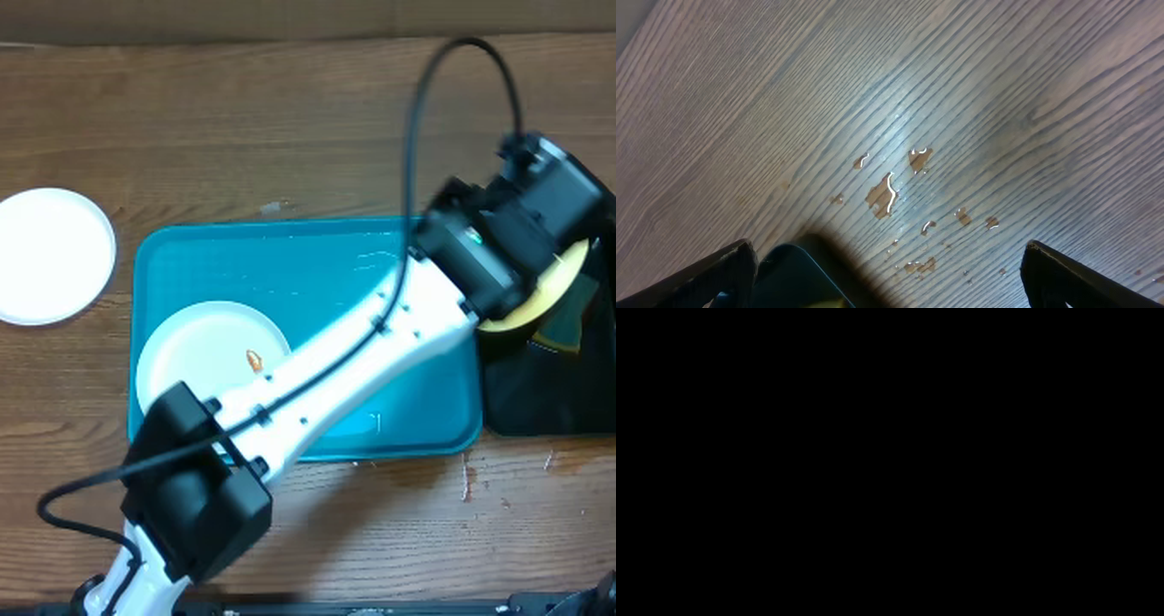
Question: How distant is the black tray near column 800, row 274 from the gripper fingertips in mm? Digits only.
Answer: 246

